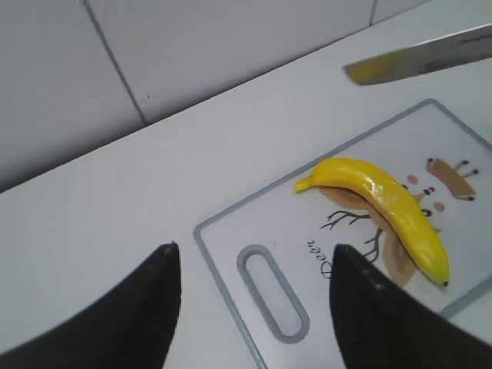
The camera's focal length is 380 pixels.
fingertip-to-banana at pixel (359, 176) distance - 33.5 cm
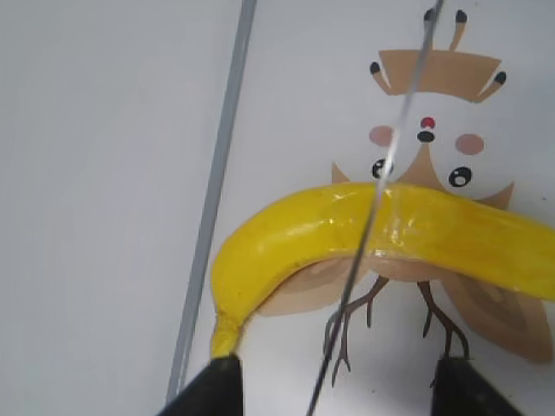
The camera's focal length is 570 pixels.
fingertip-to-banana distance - 13.7 cm
